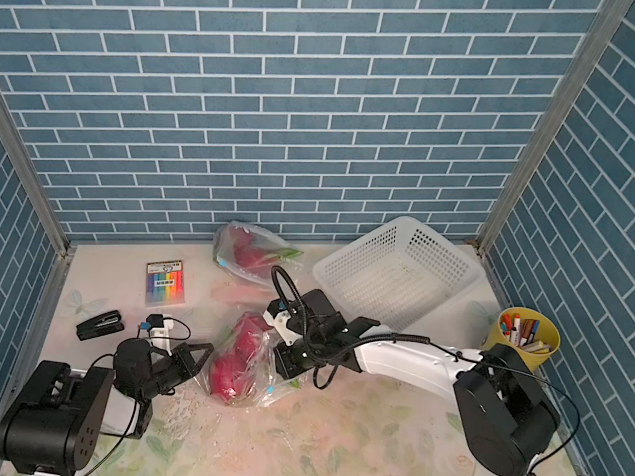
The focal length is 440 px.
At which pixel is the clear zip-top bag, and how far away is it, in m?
(243, 369), 0.823 m
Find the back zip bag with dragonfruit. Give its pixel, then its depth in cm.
(244, 249), 107.0 cm
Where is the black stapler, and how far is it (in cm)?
(108, 323), 104.3 cm
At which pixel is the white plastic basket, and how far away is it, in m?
(398, 272), 1.171 m
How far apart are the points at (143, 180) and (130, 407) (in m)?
0.61
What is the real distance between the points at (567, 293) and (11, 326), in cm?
123.5
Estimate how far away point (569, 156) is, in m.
0.95
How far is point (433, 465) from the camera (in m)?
0.86
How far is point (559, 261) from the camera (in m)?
0.97
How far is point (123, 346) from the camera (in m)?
0.78
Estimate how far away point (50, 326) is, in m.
1.06
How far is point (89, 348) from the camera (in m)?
1.02
